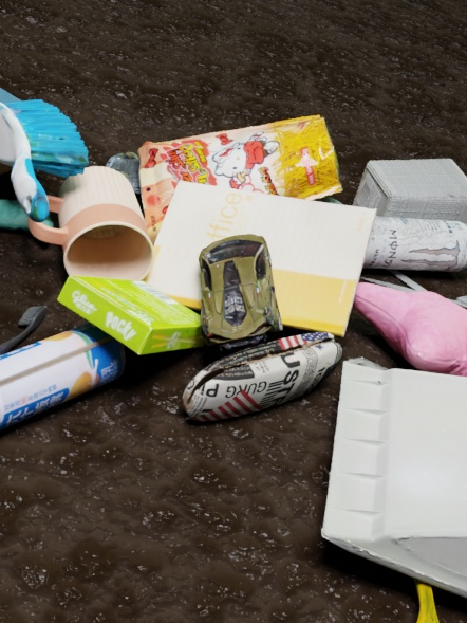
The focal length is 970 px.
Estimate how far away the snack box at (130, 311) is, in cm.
83.7
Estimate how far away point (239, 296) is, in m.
0.854
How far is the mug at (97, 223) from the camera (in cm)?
93.1
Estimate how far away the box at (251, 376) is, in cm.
83.9
